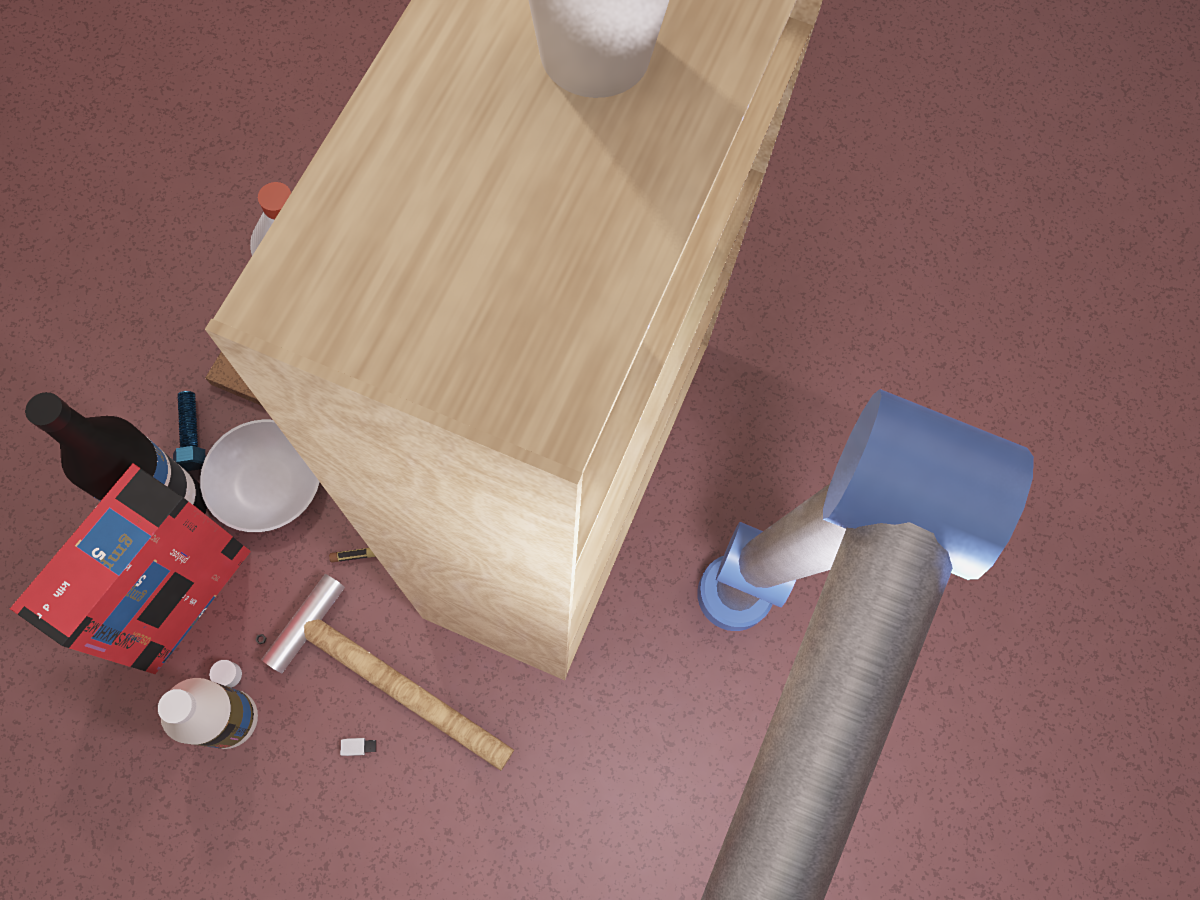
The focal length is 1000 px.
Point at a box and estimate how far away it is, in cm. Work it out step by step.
Pixel: (132, 575)
Edges: (76, 649), (190, 503)
Size in the image = √((190 - 76)² + (649 - 503)²) = 185 px
Physical size ≈ 15.9 cm
Distance = focal length × physical size / size in the image = 1000 × 15.9 / 185 = 85.9 cm
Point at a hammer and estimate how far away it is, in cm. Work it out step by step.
Pixel: (377, 672)
Edges: (293, 616), (500, 770)
Size in the image = √((500 - 293)² + (770 - 616)²) = 258 px
Physical size ≈ 27.3 cm
Distance = focal length × physical size / size in the image = 1000 × 27.3 / 258 = 105.8 cm
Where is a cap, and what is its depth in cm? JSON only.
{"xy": [226, 673], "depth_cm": 105.0}
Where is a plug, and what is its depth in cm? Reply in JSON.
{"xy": [357, 746], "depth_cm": 104.4}
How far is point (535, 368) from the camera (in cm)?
42.0
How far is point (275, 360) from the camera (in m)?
0.418
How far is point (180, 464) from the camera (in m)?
1.116
